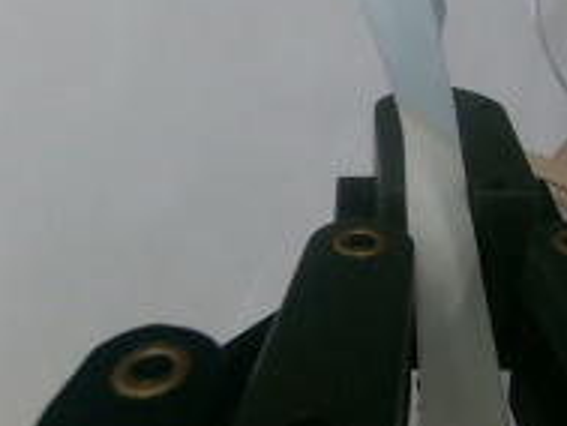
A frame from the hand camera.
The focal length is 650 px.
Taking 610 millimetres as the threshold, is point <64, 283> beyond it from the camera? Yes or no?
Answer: No
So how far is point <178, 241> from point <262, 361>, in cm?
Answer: Roughly 20.0 centimetres.
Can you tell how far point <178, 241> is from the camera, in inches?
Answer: 10.2 inches.
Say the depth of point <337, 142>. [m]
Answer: Estimated at 0.261 metres.
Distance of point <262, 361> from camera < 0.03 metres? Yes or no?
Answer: No
